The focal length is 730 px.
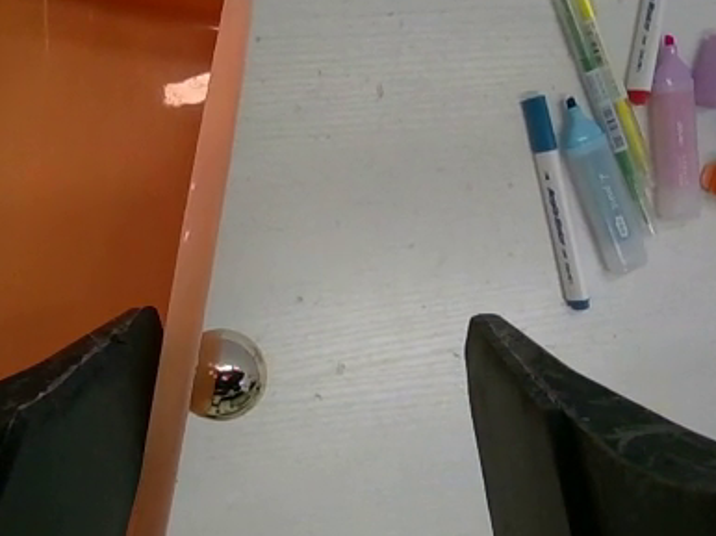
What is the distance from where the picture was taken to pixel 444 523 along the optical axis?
0.428 m

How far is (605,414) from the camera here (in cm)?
9.1

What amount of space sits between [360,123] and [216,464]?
0.659 feet

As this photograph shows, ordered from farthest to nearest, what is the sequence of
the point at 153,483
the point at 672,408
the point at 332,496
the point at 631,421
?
the point at 672,408
the point at 332,496
the point at 153,483
the point at 631,421

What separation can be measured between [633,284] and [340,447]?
0.194m

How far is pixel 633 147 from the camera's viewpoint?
1.347 feet

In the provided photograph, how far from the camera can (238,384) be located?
0.587 ft

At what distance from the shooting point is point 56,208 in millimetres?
191

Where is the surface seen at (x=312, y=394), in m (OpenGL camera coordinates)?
(-0.025, -0.069, -0.403)

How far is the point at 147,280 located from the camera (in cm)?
19.6

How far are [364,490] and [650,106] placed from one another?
27.0cm

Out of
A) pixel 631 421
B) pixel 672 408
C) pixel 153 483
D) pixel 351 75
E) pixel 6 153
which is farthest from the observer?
pixel 672 408

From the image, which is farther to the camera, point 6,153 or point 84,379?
point 6,153

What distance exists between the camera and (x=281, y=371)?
398 mm

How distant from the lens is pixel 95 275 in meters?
0.193

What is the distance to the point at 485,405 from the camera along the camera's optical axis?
0.134 m

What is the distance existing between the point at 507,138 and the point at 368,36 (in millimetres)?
95

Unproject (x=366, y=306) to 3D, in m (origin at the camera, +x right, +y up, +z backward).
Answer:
(0.004, -0.021, -0.401)

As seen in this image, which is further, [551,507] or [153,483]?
[153,483]

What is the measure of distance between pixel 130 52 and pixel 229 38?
0.182 ft

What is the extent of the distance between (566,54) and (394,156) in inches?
4.44

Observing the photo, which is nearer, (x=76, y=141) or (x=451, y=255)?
(x=76, y=141)

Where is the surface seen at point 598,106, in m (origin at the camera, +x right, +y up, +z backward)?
(0.133, 0.090, -0.404)
